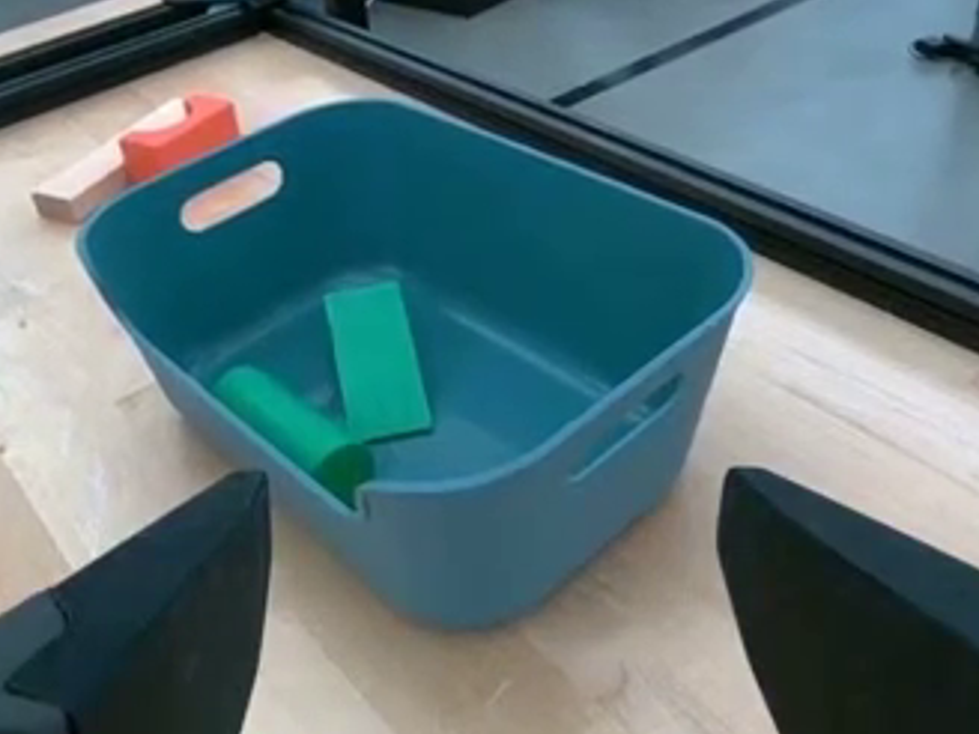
Straight-line range from the fingertips to the teal bin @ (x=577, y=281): 9.5 inches.
